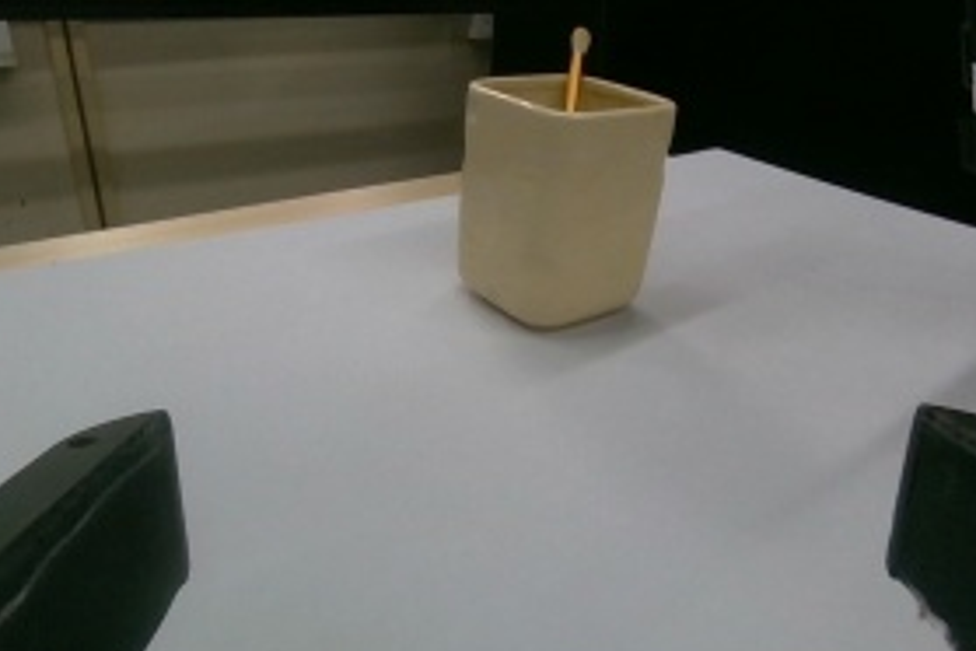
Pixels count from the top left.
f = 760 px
Estimate the cream square cup near (564,194)'s real width, not how big it looks in the image.
1. 10 cm
2. 6 cm
3. 3 cm
4. 4 cm
Answer: 1.
